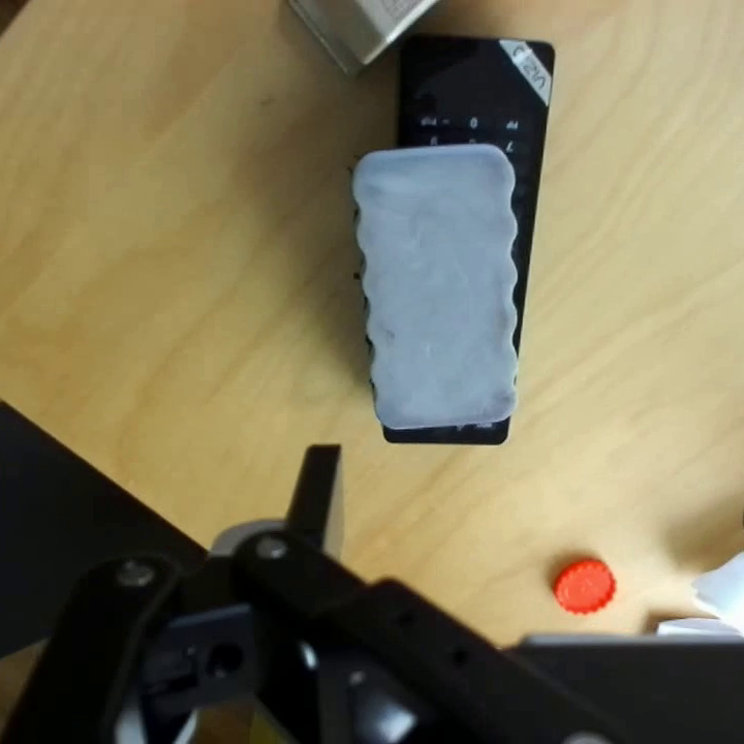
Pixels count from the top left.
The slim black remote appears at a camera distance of twenty-six centimetres.
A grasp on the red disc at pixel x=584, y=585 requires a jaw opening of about three centimetres.
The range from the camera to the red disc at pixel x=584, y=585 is thirty-nine centimetres.
